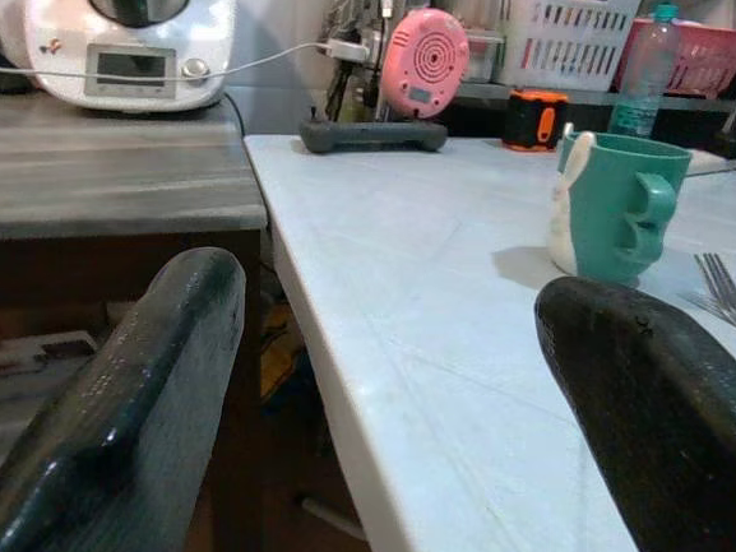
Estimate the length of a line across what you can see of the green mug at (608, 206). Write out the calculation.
Physical span ≈ 7.7 cm
Endpoints: (555, 197), (670, 218)
Apparent span = √((670 − 555)² + (218 − 197)²) = 117 px
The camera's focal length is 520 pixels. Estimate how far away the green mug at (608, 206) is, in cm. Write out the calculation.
Distance = focal length × physical span / apparent span = 520 × 7.7 / 117 = 34.2 cm
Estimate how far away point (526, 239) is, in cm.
44.7
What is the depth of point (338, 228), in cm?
44.1
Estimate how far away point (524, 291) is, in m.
0.354
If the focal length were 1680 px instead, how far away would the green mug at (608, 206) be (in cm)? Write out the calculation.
Distance = focal length × physical span / apparent span = 1680 × 7.7 / 117 = 110.6 cm
